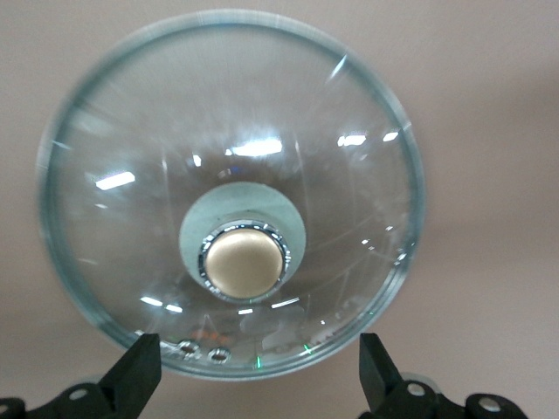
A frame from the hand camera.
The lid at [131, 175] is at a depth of 206 mm.
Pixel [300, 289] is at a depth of 241 mm.
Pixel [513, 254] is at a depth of 255 mm.
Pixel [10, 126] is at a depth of 190 mm.
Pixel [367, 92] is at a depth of 209 mm.
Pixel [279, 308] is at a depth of 243 mm.
